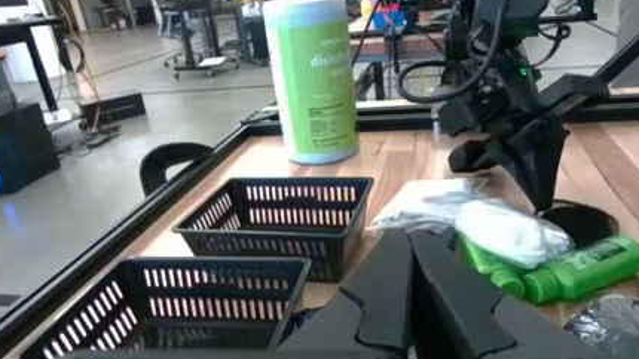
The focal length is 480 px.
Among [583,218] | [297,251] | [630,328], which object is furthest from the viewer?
[583,218]

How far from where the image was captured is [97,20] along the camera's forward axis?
16.375 ft

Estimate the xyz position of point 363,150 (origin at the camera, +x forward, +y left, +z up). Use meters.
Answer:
(0.703, -0.066, 0.042)

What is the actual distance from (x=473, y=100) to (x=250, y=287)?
0.874ft

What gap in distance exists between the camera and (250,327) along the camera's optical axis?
368mm

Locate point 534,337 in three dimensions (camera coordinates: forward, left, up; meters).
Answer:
(0.059, -0.027, -0.020)

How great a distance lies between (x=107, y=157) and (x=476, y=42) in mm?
3668

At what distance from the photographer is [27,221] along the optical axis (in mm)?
2852

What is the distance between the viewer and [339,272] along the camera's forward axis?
1.319 ft

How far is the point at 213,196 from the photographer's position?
48.7 cm

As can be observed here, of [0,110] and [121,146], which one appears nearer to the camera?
[0,110]

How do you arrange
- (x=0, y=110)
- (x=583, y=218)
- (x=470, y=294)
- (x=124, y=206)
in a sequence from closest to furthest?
(x=470, y=294) < (x=583, y=218) < (x=124, y=206) < (x=0, y=110)

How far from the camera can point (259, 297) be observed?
36.5 centimetres

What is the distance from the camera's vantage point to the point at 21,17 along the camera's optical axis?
3.716 m

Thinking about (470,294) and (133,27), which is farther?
(133,27)

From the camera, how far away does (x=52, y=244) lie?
2.548 metres

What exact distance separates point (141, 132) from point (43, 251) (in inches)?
70.03

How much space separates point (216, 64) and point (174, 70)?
49.9cm

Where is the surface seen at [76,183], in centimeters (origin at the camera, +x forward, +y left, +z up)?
(332.9, 159.7, -2.5)

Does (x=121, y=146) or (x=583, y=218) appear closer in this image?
(x=583, y=218)

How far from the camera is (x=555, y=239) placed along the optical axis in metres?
0.352

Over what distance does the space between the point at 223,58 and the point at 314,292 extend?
16.654 feet

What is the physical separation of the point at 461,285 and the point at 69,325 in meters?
0.332
